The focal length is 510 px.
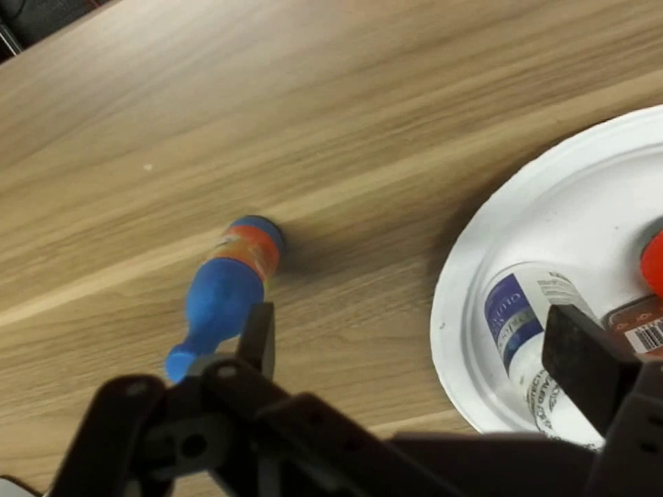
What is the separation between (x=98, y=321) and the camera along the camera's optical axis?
0.32 meters

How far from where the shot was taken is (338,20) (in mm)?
225

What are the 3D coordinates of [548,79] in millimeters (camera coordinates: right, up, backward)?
(95, 74, -227)

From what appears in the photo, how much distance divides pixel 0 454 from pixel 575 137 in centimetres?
45.8

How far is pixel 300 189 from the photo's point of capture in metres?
0.26

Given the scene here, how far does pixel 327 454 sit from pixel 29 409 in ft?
1.21

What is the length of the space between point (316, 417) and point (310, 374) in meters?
0.23

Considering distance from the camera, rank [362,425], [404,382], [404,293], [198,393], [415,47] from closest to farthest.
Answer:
[198,393] → [415,47] → [404,293] → [404,382] → [362,425]

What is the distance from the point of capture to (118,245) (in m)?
0.29

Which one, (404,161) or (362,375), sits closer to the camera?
(404,161)

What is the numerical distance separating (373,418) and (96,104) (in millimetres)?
247

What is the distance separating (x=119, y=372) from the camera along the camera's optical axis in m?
0.34

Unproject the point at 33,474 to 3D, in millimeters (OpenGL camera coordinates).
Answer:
(-240, -182, -400)

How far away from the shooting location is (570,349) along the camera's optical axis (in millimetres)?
147

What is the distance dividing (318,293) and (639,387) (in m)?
0.20

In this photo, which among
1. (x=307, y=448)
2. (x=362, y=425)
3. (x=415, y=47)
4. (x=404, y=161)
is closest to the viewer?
(x=307, y=448)

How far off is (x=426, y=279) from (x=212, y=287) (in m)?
0.12

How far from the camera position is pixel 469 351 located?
0.28 meters

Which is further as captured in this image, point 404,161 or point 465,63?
point 404,161

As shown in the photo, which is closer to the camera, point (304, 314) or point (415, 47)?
point (415, 47)

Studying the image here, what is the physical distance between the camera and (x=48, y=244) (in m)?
0.30

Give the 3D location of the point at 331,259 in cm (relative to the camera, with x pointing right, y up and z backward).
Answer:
(0.0, -0.6, -27.9)

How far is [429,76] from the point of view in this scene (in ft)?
0.76
